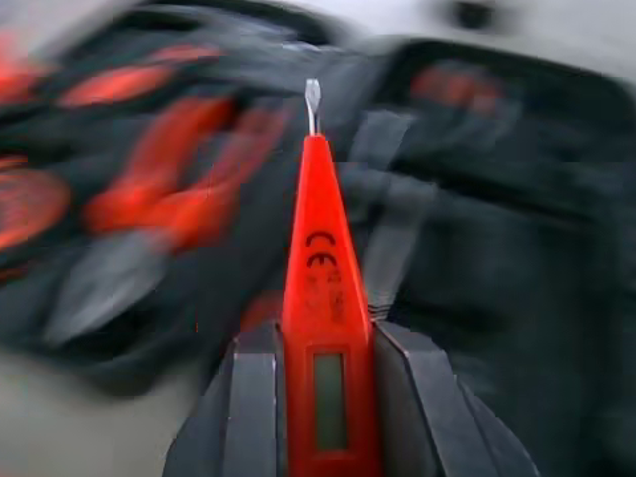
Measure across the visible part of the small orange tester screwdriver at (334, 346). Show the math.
True size ~ 1.5 cm
Edges: (283, 348), (372, 346)
Apparent size = sqrt((372 - 283)**2 + (348 - 346)**2) = 89 px
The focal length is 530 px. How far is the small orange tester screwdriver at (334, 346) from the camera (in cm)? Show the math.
Distance from the camera = focal length * true size / apparent size = 530 * 1.5 / 89 = 8.9 cm
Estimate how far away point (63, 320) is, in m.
0.180
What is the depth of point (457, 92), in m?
0.265
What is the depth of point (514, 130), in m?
0.250
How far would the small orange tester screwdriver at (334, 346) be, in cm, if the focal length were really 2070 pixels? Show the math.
Distance from the camera = focal length * true size / apparent size = 2070 * 1.5 / 89 = 34.9 cm
